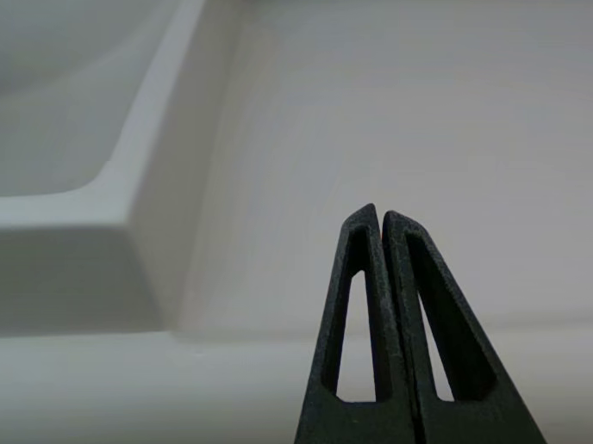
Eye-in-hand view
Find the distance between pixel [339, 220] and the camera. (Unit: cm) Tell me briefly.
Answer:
Pixel [339, 220] has a depth from the camera of 25.6 centimetres.
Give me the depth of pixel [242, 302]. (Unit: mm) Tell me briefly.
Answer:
The distance from the camera to pixel [242, 302] is 225 millimetres.
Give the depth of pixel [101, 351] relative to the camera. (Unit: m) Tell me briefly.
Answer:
The z-distance from the camera to pixel [101, 351] is 0.199 metres.
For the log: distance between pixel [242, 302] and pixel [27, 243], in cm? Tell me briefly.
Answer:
Pixel [27, 243] lies at a distance from pixel [242, 302] of about 8.1 centimetres.
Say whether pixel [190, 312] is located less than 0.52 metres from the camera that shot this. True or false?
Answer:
True.
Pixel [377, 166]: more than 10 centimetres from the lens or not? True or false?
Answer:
True.
